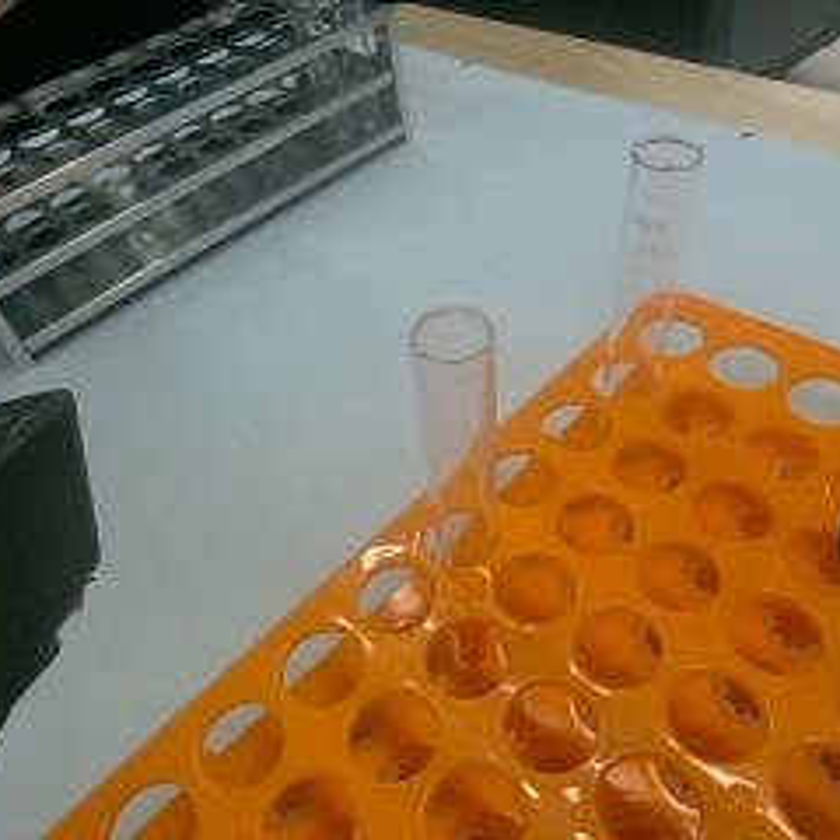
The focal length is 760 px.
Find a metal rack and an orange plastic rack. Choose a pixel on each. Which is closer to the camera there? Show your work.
Metal rack: pixel (82, 187), depth ≈ 34.2 cm
Orange plastic rack: pixel (645, 680), depth ≈ 15.5 cm
Comparison: 15.5 < 34.2
Answer: orange plastic rack
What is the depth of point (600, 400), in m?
0.207
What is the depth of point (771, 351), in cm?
21.0
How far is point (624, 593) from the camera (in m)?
0.166
